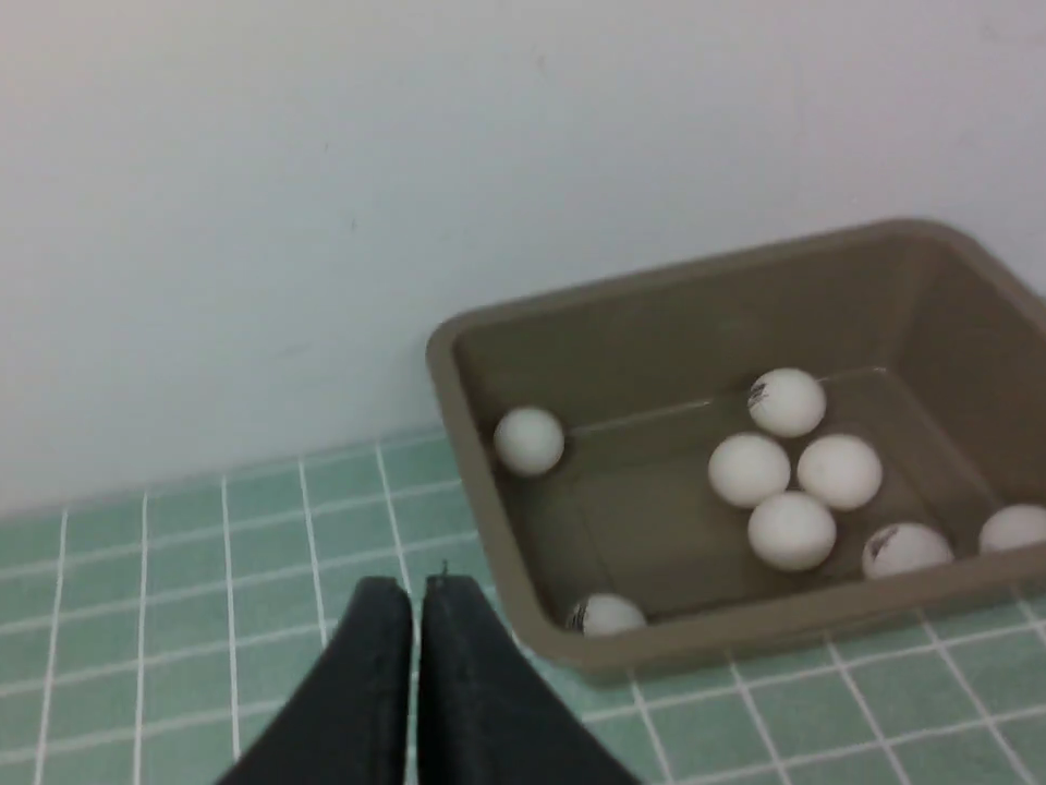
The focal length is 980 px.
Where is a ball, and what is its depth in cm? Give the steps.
Location: (785, 394)
Opposite edges: (786, 369), (786, 436)
Size in pixels = 436 - 369 = 67 px
Physical size ~ 3.7 cm
Distance from the camera = focal length * physical size / size in pixels = 980 * 3.7 / 67 = 54.1 cm
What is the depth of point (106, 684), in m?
0.498
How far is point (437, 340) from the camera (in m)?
0.494
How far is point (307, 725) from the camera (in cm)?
8.1
